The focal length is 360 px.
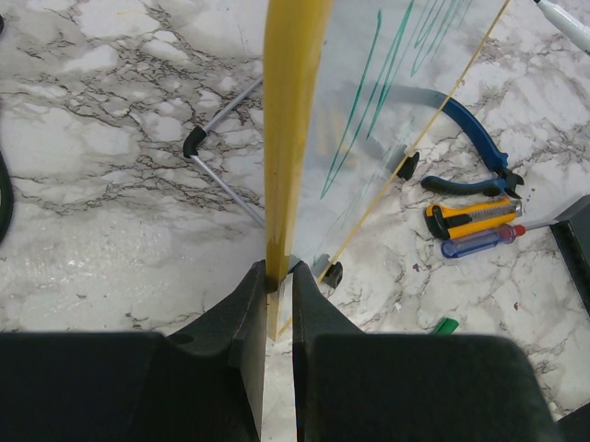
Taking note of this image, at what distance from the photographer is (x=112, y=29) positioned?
28.0 cm

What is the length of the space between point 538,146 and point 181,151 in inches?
18.24

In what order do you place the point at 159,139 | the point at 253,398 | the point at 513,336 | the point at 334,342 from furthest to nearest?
1. the point at 513,336
2. the point at 159,139
3. the point at 253,398
4. the point at 334,342

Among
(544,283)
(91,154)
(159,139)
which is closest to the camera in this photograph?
(91,154)

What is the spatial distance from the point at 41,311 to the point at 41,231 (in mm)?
53

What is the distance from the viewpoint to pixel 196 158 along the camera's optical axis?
11.40 inches

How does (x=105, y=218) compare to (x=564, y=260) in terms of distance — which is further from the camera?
(x=564, y=260)

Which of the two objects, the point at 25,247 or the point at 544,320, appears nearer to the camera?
the point at 25,247

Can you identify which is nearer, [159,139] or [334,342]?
[334,342]

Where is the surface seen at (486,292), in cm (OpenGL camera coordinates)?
(21.0, -7.5, -40.1)

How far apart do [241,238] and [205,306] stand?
0.060 meters

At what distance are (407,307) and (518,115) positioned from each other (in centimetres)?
31.6

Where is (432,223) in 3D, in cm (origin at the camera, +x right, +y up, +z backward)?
(13.9, 0.2, -37.3)

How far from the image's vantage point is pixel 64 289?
240 mm

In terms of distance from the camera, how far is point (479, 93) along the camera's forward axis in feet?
1.474

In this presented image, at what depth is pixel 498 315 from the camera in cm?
40.3

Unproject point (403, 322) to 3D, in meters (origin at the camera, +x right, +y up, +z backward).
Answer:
(0.102, -0.095, -0.350)

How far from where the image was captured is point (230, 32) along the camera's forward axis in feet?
1.057

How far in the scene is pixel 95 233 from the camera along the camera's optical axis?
0.253 meters

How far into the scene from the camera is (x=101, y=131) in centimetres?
26.6

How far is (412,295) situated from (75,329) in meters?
0.289

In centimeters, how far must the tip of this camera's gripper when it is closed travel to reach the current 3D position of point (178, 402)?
10.0

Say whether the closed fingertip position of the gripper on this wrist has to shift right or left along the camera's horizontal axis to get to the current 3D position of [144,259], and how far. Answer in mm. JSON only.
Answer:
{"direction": "left", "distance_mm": 106}

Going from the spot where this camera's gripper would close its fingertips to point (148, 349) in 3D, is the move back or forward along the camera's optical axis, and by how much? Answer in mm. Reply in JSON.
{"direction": "back", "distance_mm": 109}

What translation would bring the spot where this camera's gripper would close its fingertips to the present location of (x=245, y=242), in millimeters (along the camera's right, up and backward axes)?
(-36, 5, -146)

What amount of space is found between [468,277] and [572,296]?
0.609ft

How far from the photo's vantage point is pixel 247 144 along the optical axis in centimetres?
31.1
